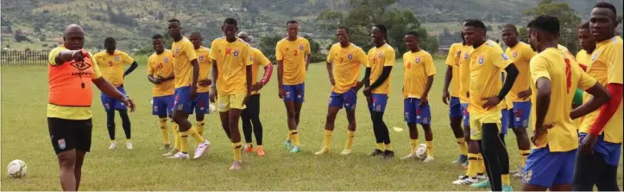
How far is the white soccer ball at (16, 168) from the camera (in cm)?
997.7
